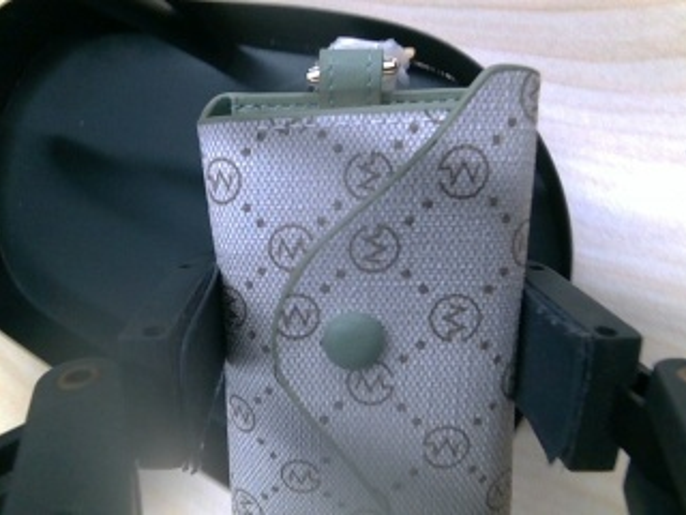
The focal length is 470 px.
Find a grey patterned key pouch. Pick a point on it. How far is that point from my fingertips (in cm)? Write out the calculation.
Where the fingertips would meet: at (351, 284), depth ≈ 11.2 cm
Grey patterned key pouch: at (369, 181), depth ≈ 7.5 cm
Ahead = object depth − fingertip depth = 7.5 − 11.2 = -3.7 cm
Right of the fingertips ≈ 0.0 cm
Down from the fingertips ≈ -1.9 cm
Total distance = √(ahead² + right² + down²) = √((-3.7)² + 0.0² + (-1.9)²) = 4.2 cm
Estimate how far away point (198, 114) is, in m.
0.19
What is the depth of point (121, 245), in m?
0.21
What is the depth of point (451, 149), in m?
0.07
